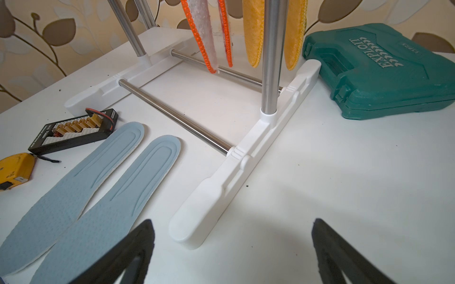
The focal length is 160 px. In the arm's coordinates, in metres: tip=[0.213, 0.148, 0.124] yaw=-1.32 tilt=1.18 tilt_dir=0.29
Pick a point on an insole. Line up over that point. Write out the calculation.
Insole: pixel (57, 209)
Where the gripper would land: (243, 257)
Offset right in the image ≈ -0.281 m
Offset up in the image ≈ 0.057 m
Image right, in the arm's axes = (cos(yaw), sin(yaw)) = (cos(-1.32), sin(-1.32)) = (0.248, -0.969)
Image up, in the arm's axes = (-sin(yaw), cos(yaw)) = (0.969, 0.248)
Move = offset right * image right + offset up * image up = -0.281 * (0.248, -0.969) + 0.057 * (0.969, 0.248) = (-0.014, 0.286) m
New position = tip + move = (0.213, 0.148) + (-0.014, 0.286) = (0.199, 0.434) m
Distance to move = sqrt((-0.014)^2 + 0.286^2) = 0.286 m
Already lined up (within 0.02 m)? 0.286 >= 0.02, so no
